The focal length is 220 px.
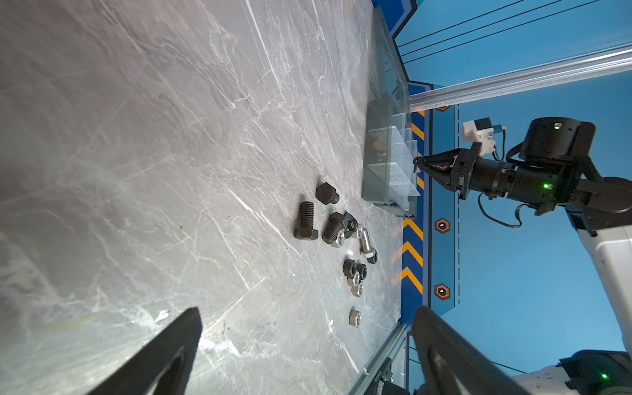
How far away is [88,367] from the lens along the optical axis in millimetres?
114

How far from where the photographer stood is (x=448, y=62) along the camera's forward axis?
640mm

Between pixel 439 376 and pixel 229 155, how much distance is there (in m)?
0.18

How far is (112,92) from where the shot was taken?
0.397ft

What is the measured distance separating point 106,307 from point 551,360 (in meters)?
0.93

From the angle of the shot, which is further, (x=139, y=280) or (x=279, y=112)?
(x=279, y=112)

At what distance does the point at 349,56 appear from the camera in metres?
0.37

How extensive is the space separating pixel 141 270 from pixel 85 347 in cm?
3.9

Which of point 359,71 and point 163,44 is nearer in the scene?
point 163,44

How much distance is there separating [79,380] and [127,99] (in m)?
0.14

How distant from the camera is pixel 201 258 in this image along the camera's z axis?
163mm

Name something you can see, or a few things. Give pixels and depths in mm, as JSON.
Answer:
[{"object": "silver bolt", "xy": [366, 242], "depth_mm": 406}]

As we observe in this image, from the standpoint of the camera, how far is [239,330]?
191 mm

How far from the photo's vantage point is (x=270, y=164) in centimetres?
22.1

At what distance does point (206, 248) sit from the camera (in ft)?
0.54

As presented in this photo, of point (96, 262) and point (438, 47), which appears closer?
point (96, 262)

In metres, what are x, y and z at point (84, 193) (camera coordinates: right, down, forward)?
(-0.114, -0.001, 0.112)

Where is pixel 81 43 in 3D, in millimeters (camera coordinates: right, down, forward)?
(-114, -71, 111)
